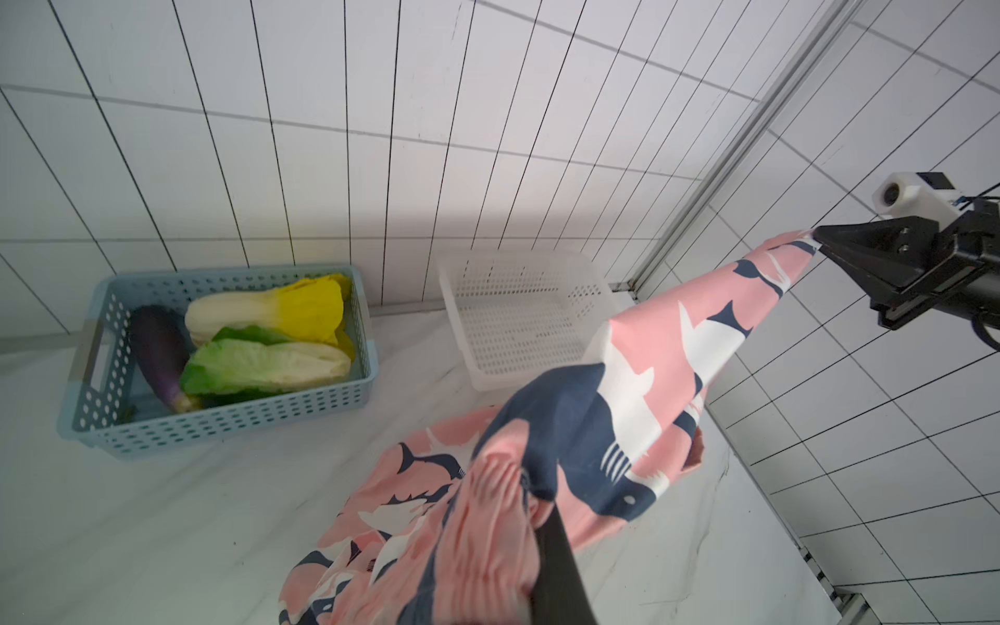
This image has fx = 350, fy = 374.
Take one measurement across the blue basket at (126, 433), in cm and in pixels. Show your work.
True size ≈ 21.1 cm
Opposite edges: (210, 270), (219, 437)
Size in pixels = √((219 - 210)² + (437 - 270)²) = 167 px
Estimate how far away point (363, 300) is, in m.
0.54
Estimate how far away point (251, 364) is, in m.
0.43
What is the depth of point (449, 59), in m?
0.41
